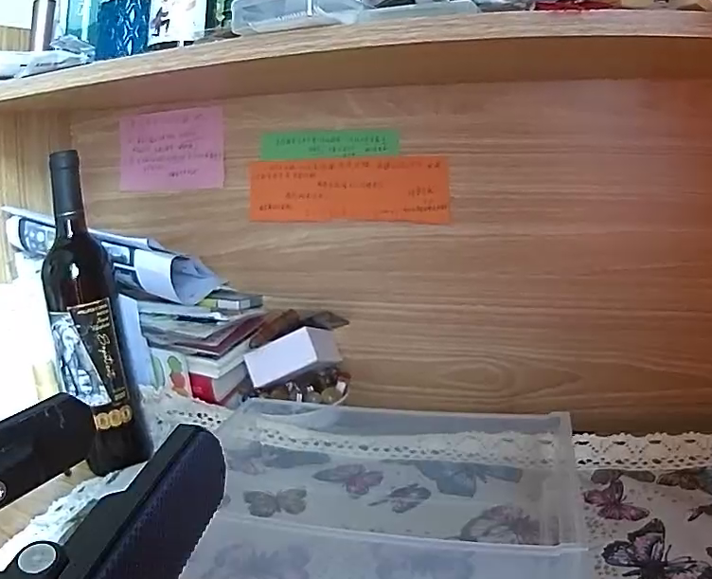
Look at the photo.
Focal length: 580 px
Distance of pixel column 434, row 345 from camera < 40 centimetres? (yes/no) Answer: No.
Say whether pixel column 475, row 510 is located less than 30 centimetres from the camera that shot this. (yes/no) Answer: No.
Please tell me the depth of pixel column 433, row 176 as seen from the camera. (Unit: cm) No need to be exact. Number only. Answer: 53
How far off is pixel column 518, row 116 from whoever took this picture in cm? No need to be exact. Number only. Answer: 49
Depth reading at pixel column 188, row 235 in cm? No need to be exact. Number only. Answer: 63
